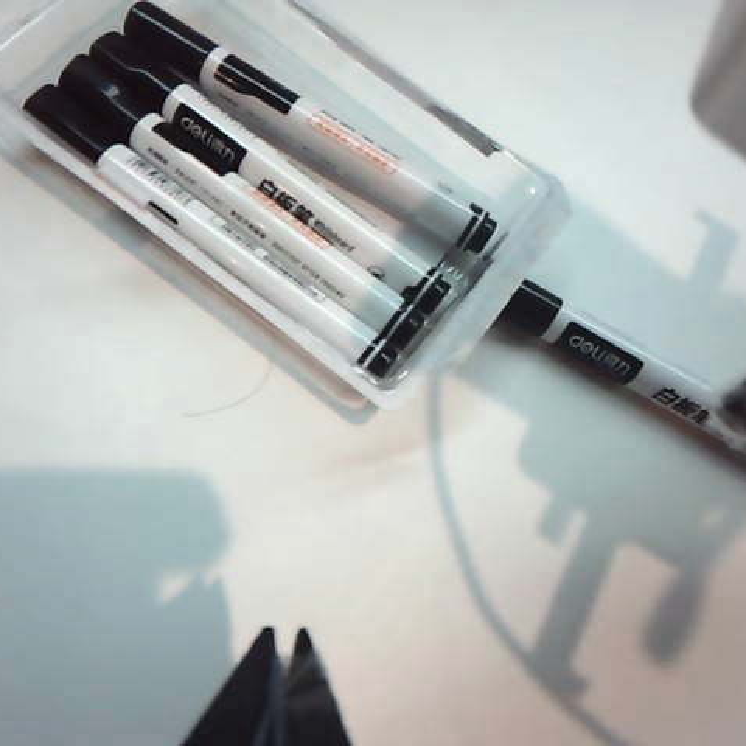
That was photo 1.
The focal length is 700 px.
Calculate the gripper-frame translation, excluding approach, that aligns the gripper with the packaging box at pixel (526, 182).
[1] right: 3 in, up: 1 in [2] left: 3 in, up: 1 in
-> [1]
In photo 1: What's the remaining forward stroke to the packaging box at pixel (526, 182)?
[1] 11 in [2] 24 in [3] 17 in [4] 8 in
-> [4]
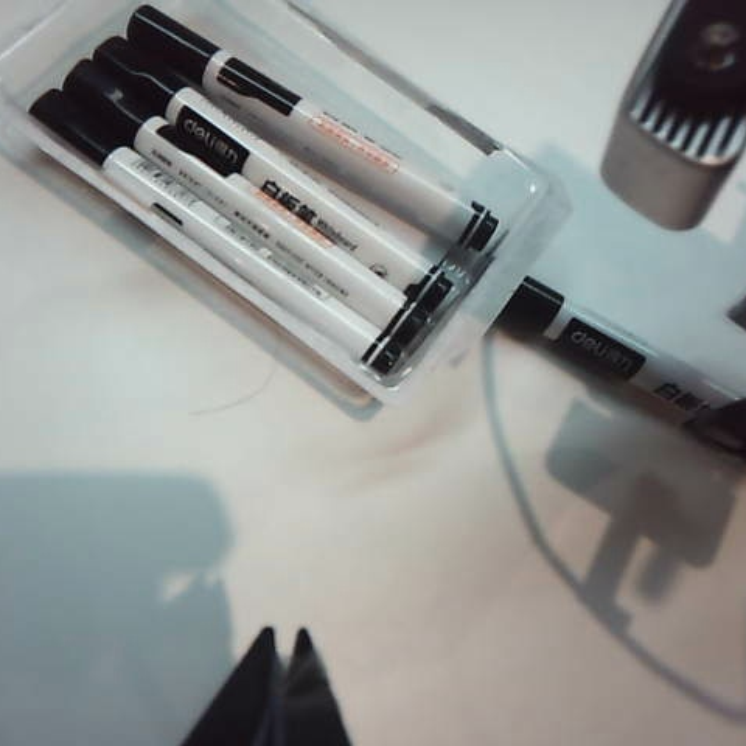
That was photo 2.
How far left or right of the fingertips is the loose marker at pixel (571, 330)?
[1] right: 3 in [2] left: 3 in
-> [1]
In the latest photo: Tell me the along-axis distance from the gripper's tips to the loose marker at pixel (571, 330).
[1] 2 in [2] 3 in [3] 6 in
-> [3]
